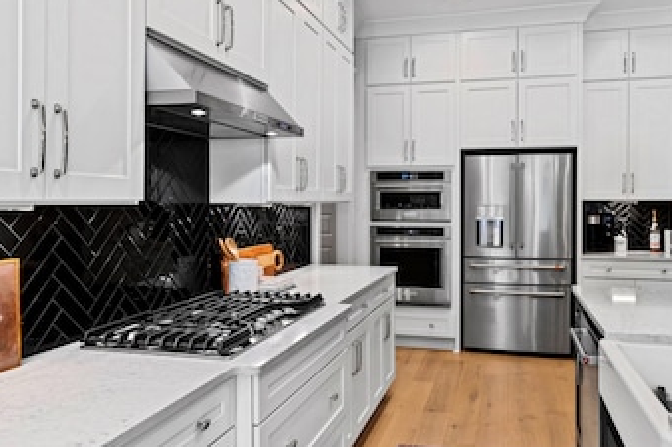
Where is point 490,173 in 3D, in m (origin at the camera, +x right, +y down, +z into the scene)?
(1.29, -0.42, 4.53)

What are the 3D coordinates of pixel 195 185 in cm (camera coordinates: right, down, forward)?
(-63, -18, 254)

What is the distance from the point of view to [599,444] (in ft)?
6.55

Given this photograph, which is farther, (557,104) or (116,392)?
(557,104)

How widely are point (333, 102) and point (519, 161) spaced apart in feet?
6.02

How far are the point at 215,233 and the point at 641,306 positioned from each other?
1.92 m

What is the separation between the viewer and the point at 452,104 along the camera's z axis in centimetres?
464

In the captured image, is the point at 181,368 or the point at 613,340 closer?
the point at 181,368

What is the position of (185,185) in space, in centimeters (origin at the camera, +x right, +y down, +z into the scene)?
(-65, -17, 246)

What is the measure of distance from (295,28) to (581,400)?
7.33 ft

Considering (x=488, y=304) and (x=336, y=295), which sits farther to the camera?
(x=488, y=304)

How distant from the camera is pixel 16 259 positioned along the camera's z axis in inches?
62.5

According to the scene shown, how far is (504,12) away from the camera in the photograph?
4.42m

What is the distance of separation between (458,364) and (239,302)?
262 centimetres

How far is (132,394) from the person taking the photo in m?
1.31

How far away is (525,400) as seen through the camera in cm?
360

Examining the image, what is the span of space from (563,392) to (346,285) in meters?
1.82

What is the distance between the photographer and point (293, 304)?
2.22m

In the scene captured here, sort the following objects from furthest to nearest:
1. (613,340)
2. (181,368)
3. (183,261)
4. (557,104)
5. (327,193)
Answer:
(557,104), (327,193), (183,261), (613,340), (181,368)

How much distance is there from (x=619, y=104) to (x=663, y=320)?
3.08 metres

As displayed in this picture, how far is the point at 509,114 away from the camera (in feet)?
14.7

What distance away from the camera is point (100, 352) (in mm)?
1668

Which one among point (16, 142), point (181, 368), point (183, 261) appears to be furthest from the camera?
point (183, 261)
